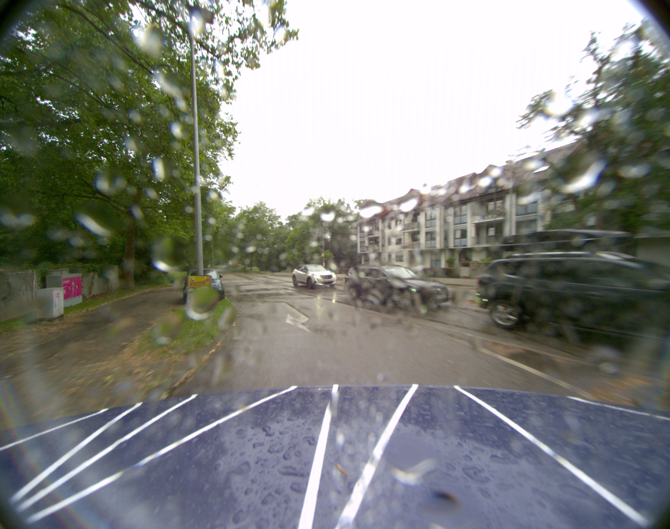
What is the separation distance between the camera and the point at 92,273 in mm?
15643

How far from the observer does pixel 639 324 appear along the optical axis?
3.56m

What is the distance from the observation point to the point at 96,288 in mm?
16216

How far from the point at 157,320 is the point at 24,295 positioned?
730cm

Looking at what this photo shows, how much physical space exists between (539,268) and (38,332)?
41.2 ft

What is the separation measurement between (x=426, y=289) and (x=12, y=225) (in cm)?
2641

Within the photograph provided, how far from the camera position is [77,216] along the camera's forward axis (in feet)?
67.8

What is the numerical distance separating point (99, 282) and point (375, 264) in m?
35.4

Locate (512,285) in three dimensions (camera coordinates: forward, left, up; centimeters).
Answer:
(507, -379, -39)

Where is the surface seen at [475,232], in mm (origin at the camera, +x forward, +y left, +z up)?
(26695, -15786, 3981)

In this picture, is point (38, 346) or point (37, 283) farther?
point (37, 283)

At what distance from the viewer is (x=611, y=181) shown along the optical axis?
14.1 meters

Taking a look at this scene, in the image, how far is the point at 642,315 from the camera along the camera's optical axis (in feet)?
11.6

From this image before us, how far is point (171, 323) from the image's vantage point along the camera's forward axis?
5.96 m

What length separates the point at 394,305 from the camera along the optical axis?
793cm

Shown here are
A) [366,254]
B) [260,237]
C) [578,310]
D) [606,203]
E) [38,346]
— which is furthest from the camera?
[260,237]

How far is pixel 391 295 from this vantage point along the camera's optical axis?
312 inches

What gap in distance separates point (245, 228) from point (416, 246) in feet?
150

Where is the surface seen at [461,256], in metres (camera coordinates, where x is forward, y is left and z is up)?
(29.48, -15.70, 1.29)

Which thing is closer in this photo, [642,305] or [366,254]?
[642,305]

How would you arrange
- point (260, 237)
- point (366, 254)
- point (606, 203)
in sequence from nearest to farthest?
point (606, 203), point (366, 254), point (260, 237)

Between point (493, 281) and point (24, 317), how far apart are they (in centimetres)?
1677

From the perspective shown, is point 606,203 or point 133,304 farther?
point 606,203
